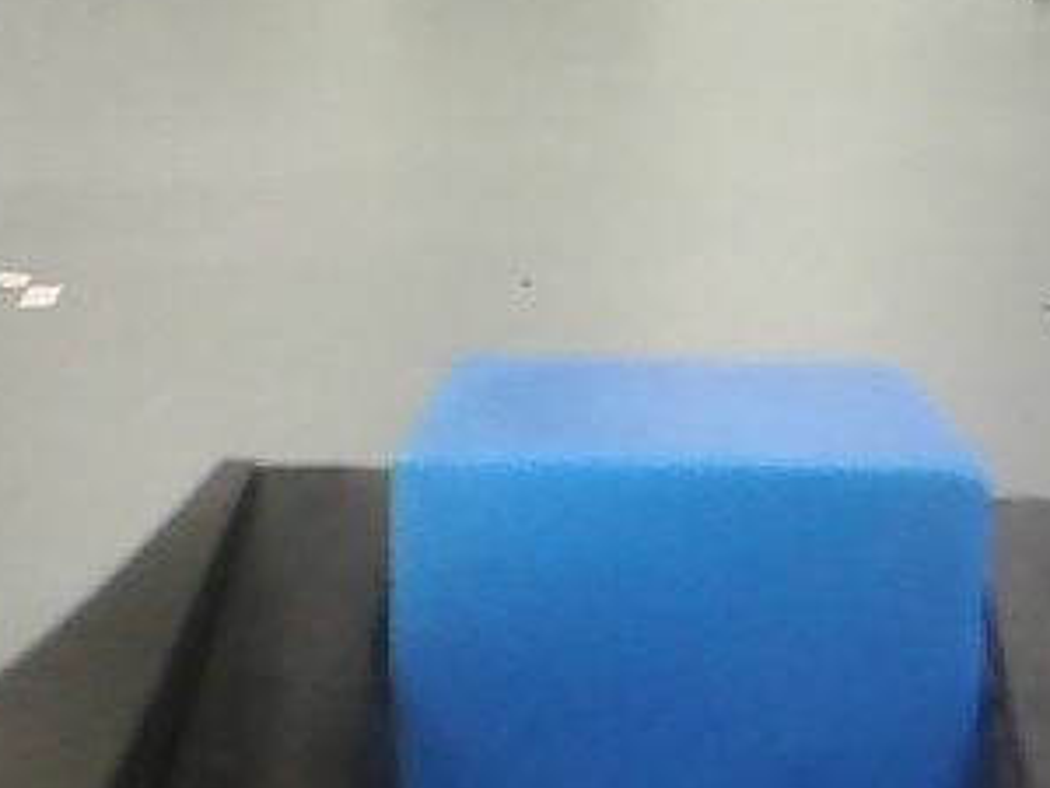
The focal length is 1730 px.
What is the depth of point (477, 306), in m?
2.295
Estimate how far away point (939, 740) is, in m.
0.096
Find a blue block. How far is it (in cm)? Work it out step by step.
Position in the image: (687, 660)
Edges: (398, 688), (982, 695)
Size in the image = √((982 - 398)² + (695 - 688)²) = 584 px
True size ≈ 3.2 cm
Distance from the camera = focal length × true size / size in the image = 1730 × 3.2 / 584 = 9.5 cm
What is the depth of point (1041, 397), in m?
2.063
